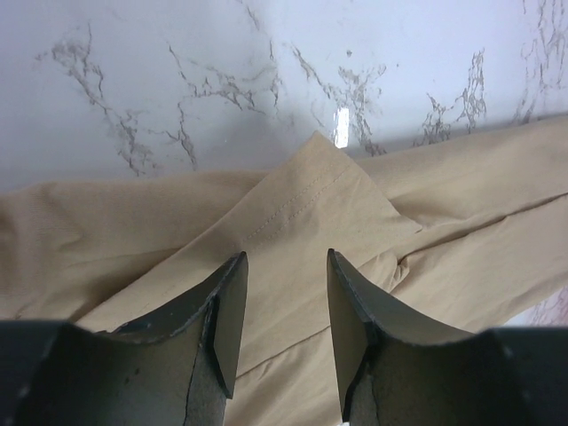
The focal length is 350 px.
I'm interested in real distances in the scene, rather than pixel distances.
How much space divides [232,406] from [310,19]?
0.22 meters

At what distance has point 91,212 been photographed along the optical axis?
0.13 meters

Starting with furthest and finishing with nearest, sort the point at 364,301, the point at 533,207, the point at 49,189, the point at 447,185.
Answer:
the point at 533,207 → the point at 447,185 → the point at 49,189 → the point at 364,301

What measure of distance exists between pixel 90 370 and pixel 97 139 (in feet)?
0.40

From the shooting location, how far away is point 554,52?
0.897ft

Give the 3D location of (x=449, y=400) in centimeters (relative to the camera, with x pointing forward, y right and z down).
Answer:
(4.3, 2.0, 2.3)

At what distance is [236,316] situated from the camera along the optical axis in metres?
0.12

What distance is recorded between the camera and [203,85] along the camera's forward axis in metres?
0.15

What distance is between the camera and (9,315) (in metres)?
0.12

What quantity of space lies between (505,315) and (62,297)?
1.402 ft

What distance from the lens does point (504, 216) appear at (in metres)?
0.32

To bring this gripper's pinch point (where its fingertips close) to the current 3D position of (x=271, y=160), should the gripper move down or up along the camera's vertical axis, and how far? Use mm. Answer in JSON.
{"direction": "up", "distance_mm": 47}

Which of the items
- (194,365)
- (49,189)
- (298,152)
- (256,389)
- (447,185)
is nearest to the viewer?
(194,365)

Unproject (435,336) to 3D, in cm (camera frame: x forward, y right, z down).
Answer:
(6.6, 2.8, 2.3)

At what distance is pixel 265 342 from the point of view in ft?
0.70

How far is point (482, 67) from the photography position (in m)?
0.24

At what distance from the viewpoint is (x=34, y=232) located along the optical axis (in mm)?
116

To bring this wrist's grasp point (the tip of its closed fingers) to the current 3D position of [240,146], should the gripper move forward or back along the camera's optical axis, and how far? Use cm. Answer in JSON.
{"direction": "forward", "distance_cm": 2.0}

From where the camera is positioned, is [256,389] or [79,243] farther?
[256,389]

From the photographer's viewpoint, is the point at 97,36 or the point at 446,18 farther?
the point at 446,18

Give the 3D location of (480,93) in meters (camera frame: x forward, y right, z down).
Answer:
(0.246, 0.136, -0.086)

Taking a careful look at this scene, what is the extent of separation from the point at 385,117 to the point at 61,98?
0.541 ft

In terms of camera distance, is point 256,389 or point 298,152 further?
point 256,389

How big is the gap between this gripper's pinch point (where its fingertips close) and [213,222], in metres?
0.03

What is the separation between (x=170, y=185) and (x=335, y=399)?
0.23 m

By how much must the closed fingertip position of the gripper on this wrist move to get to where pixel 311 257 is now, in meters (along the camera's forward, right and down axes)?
(0.033, 0.014, 0.004)

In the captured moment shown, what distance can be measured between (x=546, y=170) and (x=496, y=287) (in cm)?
12.3
